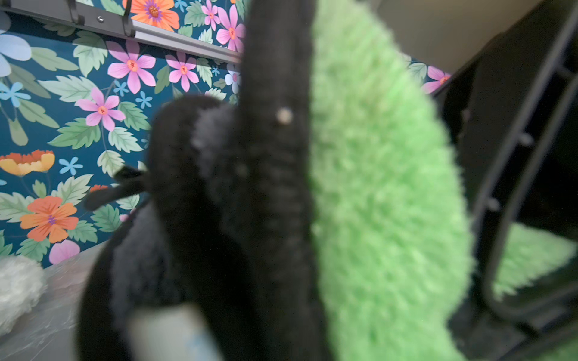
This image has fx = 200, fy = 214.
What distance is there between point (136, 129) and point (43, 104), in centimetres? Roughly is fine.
~14 cm
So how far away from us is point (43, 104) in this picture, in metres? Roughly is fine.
~0.34 m
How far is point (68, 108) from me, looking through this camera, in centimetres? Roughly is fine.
~36 cm
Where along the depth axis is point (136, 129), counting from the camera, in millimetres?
~464 mm
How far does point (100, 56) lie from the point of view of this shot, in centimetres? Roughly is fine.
~38 cm
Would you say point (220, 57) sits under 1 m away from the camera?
yes
